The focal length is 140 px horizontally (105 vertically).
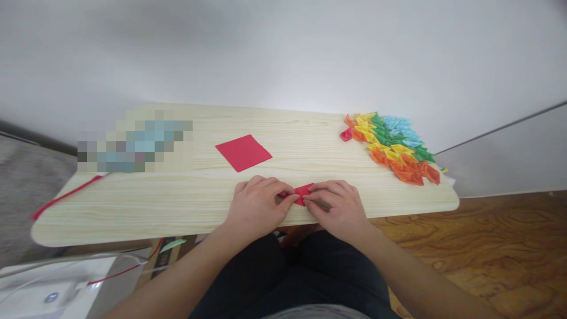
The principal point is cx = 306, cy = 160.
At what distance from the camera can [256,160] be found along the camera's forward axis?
31.3 centimetres

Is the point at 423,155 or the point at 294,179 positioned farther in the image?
the point at 423,155

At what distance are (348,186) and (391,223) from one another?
101.8cm

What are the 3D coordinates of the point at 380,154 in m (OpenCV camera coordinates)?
(0.198, -0.022, 0.376)

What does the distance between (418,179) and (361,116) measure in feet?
0.959

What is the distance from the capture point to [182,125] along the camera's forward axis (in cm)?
31.7

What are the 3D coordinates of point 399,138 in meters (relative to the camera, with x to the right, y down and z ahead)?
(0.280, -0.089, 0.424)

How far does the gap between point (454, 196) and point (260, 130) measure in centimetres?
54.9

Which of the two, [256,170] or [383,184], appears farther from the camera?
[383,184]

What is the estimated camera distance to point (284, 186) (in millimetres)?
252

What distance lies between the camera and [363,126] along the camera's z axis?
419mm

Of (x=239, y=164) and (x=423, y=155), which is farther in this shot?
(x=423, y=155)

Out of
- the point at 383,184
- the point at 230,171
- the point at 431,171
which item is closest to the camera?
the point at 230,171

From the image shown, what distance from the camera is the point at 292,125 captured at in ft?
1.284

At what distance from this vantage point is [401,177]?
1.154ft

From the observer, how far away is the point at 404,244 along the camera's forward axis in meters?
0.933

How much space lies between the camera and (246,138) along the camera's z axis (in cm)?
34.0

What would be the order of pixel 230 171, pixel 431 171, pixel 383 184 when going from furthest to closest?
pixel 431 171
pixel 383 184
pixel 230 171

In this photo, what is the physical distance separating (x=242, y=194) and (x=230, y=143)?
6.69 inches

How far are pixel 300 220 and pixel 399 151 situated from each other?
36.6 cm

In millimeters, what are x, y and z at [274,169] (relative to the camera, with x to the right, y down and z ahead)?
(-71, 25, 310)

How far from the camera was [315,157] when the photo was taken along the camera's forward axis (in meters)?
0.349

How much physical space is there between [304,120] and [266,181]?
0.861 feet
